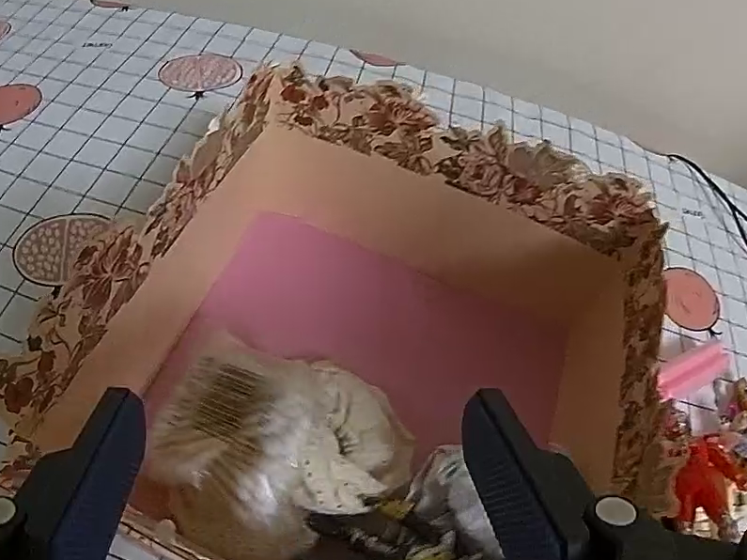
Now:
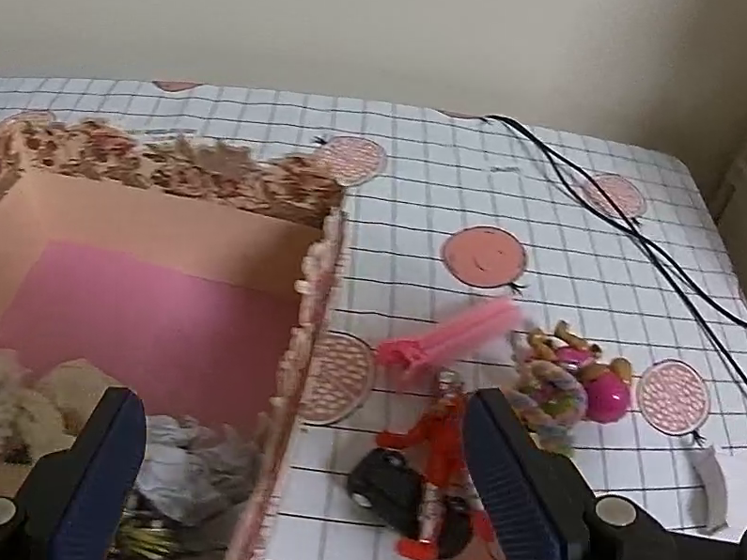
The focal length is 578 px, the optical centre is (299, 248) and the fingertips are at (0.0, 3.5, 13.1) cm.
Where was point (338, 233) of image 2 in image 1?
[658, 268]
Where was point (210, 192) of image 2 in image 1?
[503, 193]
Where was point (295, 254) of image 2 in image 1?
[562, 274]
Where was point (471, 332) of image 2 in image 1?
[696, 375]
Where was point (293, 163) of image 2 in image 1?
[612, 184]
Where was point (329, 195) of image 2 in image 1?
[633, 224]
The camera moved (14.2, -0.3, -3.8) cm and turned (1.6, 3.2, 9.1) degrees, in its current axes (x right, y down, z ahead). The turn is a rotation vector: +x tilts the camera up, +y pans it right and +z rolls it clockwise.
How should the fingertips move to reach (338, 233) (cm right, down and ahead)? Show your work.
Match in image 1: (658, 268)
Lens distortion: too large to triangulate
Estimated depth ≈ 29.4 cm
Right of the camera = (x - centre x) × depth / focal length = (338 - 299) × 29.4 / 578 = 2.0 cm
Down from the camera = (y - centre y) × depth / focal length = (233 - 248) × 29.4 / 578 = -0.8 cm
From the fingertips = (right, down, depth) - fingertips = (2.0, -0.8, 29.4) - (0.0, 3.5, 13.1) = (2.0, -4.3, 16.3) cm
Between the fingers? no
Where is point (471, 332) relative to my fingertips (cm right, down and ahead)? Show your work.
Match in image 1: (696, 375)
Lens distortion: too large to triangulate
Estimated depth ≈ 35.6 cm
Right of the camera ≈ 11.0 cm
Down from the camera ≈ 5.3 cm
From the fingertips = (right, down, depth) - fingertips = (11.0, 5.3, 35.6) - (0.0, 3.5, 13.1) = (11.0, 1.8, 22.5) cm
Between the fingers? no
